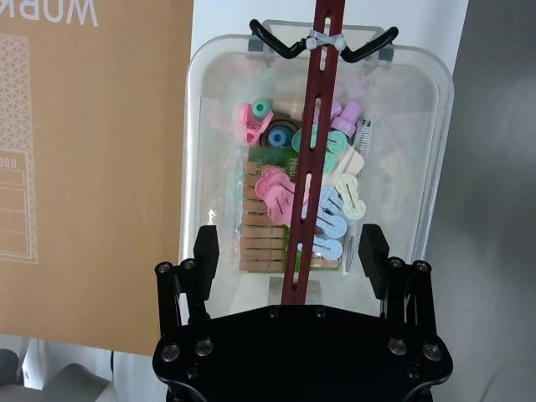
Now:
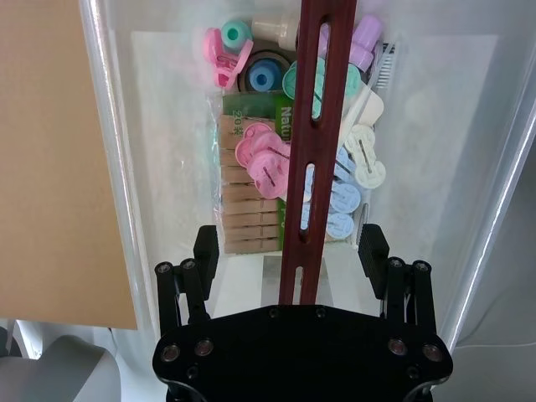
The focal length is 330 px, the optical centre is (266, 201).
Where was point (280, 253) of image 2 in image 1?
[283, 274]
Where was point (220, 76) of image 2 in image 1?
[248, 135]
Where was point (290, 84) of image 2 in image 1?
[297, 142]
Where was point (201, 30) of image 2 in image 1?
[238, 104]
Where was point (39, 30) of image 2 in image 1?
[120, 99]
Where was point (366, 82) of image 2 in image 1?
[351, 144]
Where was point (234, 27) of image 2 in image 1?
[261, 103]
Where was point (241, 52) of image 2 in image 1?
[265, 119]
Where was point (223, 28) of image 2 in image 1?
[253, 104]
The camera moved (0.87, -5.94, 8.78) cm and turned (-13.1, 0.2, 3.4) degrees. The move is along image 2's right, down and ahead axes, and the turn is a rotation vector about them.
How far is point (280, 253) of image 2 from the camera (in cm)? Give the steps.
Same point in image 1: (283, 274)
Lens distortion: small
Without the rotation = (283, 274) rotated by (13.1, -0.2, -3.4) degrees = (283, 196)
Parallax in y = 196 - 253 = -57 px
Pixels from centre = 196 - 201 = -5 px
Depth = (focal length · move down - pixels from centre · move ahead) / parallax = (330 · (-5.94) - (-5) · 8.78) / (-57) = (-1960.2 - (-43.9)) / (-57) = -1916.3 / (-57) = 33.6 cm
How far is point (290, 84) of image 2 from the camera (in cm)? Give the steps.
Same point in image 1: (297, 142)
Lens distortion: small
Without the rotation = (297, 142) rotated by (13.1, -0.2, -3.4) degrees = (292, 57)
Parallax in y = 57 - 84 = -27 px
Pixels from centre = 57 - 201 = -144 px
Depth = (focal length · move down - pixels from centre · move ahead) / parallax = (330 · (-5.94) - (-144) · 8.78) / (-27) = (-1960.2 - (-1264.32)) / (-27) = -695.88 / (-27) = 25.8 cm
